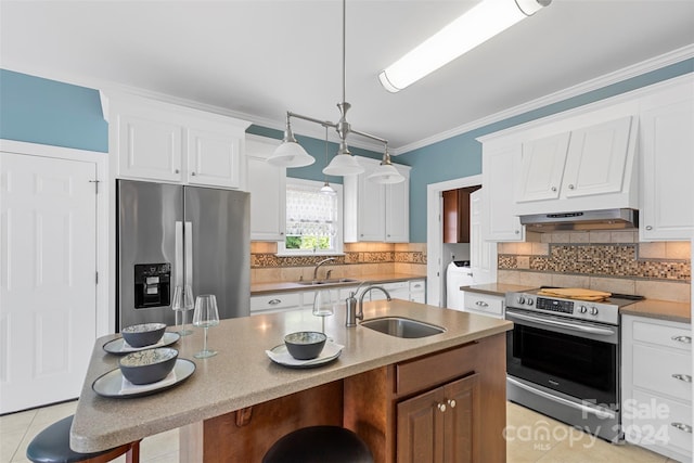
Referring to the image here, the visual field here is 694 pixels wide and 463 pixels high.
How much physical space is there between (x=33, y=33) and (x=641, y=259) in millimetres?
4747

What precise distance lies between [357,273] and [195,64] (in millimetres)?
3085

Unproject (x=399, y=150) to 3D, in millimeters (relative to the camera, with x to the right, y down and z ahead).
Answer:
(770, -1190, 4969)

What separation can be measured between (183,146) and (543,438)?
3567 millimetres

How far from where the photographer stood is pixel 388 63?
2.62m

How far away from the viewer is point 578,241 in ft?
10.1

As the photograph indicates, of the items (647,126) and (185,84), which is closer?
(647,126)

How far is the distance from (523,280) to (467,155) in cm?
154

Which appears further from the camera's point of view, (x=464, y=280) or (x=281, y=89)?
(x=464, y=280)

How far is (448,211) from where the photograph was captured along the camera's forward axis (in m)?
4.85

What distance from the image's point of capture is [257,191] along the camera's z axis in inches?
142

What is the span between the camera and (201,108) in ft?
11.3

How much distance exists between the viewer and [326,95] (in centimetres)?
324

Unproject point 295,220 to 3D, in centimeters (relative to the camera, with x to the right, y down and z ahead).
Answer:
(-64, -13, 422)

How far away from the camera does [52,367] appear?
278 centimetres

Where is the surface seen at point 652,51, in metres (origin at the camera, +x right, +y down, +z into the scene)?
(2.24, -1.32, 2.49)

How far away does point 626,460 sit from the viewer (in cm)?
213

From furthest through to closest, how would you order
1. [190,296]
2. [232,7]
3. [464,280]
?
[464,280] > [232,7] > [190,296]

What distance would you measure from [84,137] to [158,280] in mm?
1469

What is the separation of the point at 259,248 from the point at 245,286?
2.95 ft

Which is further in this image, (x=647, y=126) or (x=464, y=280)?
(x=464, y=280)

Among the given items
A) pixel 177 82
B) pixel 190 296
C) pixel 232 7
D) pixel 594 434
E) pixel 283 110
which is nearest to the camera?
pixel 190 296

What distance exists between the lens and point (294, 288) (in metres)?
3.41
